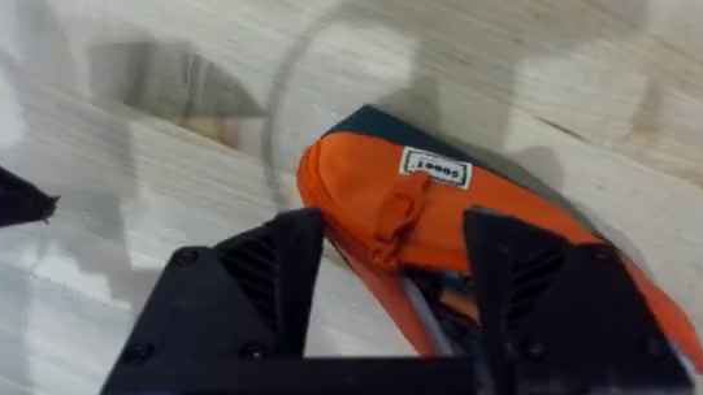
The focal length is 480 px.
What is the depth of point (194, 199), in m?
0.302
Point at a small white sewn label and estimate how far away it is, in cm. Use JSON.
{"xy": [451, 172], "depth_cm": 24.4}
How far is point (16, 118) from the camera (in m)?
0.292
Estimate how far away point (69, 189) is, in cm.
30.3
